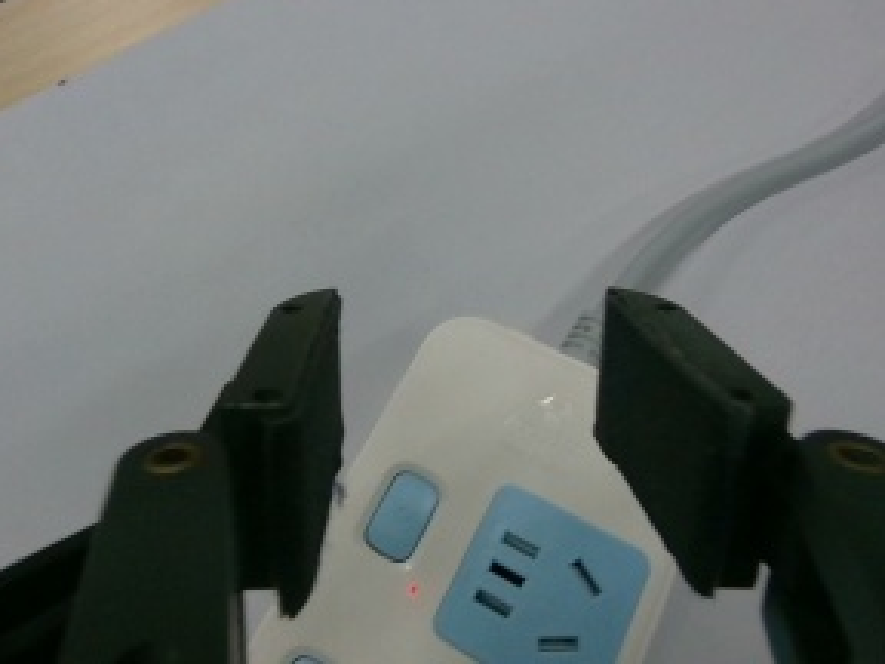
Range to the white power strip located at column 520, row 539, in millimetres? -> 140 millimetres
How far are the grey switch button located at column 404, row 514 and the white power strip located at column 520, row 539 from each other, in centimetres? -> 2.5 centimetres
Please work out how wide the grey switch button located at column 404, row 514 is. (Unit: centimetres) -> 1.1 centimetres
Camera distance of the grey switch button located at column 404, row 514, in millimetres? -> 143 millimetres
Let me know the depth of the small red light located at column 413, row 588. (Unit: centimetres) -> 13.7 centimetres
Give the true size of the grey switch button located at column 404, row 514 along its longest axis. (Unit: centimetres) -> 1.8 centimetres
